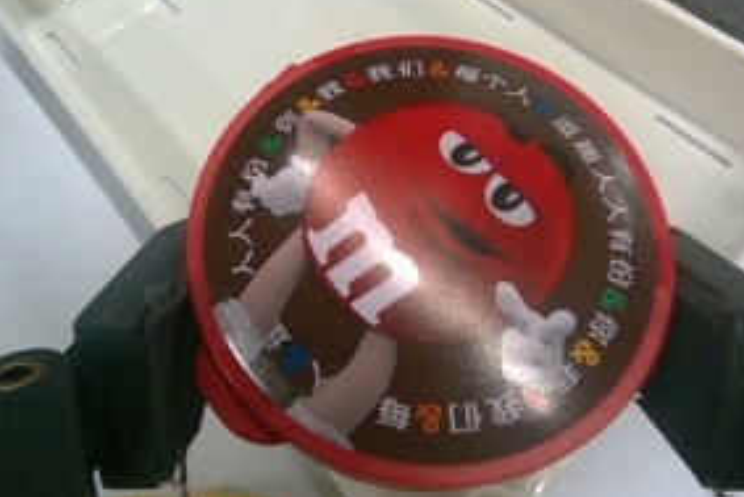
Taking depth into account, the white tray @ 159,1 and the red lid @ 432,272 are 27 centimetres apart.
The red lid @ 432,272 measures 7 centimetres across.
The photo places the white tray @ 159,1 at a depth of 29 centimetres.
